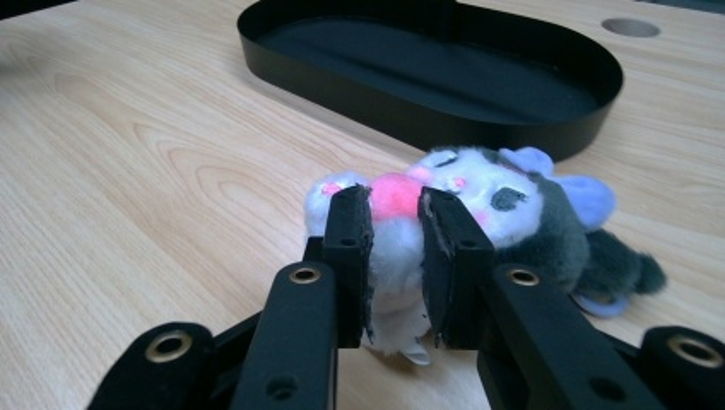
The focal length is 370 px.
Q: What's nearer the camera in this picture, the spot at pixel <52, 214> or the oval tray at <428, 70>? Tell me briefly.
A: Closer: the spot at pixel <52, 214>
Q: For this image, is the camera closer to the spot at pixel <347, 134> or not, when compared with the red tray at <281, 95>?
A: The camera can't see the red tray from here.
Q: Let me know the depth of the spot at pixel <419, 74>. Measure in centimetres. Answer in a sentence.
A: I'd say 28.8 centimeters.
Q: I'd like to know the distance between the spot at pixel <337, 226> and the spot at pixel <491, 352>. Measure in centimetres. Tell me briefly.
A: Straight line: 4.1 centimeters.
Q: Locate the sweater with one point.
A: I can't spot any sweater.
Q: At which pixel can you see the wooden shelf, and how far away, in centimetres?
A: This photo doesn't show any wooden shelf.
